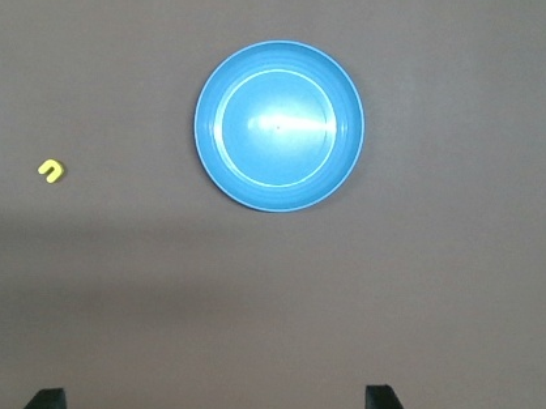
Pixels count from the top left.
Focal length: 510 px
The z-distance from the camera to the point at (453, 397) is 653 mm.
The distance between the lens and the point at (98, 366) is 623 mm.
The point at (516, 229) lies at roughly 639 mm from the camera.
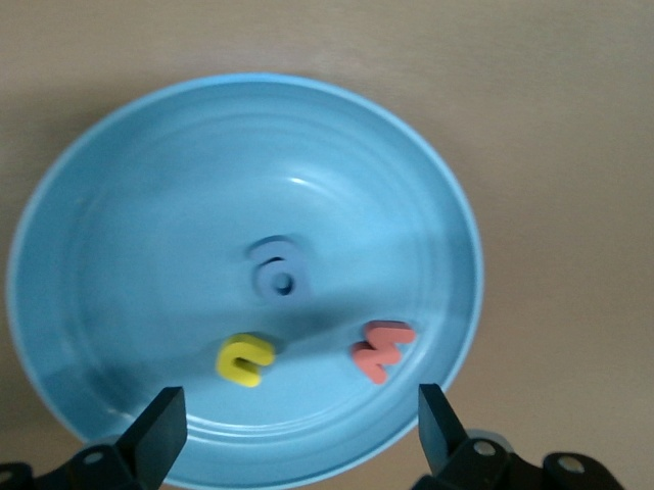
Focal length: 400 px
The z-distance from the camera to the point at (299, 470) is 206 mm.
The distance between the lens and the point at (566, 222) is 211 mm.
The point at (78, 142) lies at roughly 134 mm from the camera.
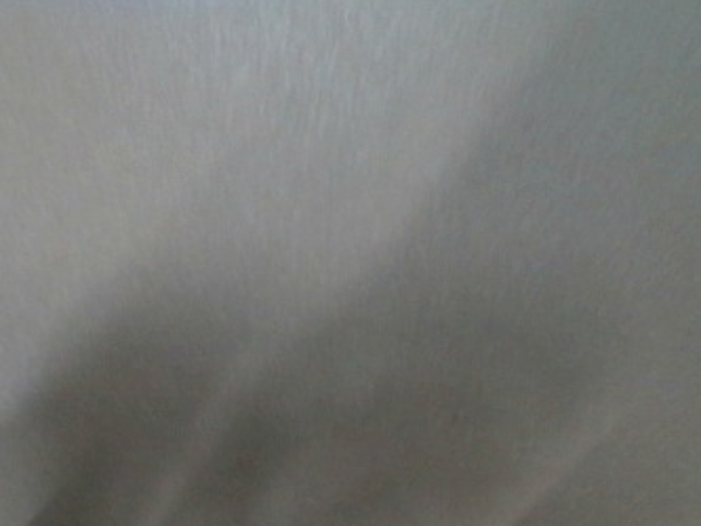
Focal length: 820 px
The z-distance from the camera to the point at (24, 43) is 136 mm.
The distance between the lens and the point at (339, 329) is 144 mm.
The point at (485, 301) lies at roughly 146 mm from the camera.
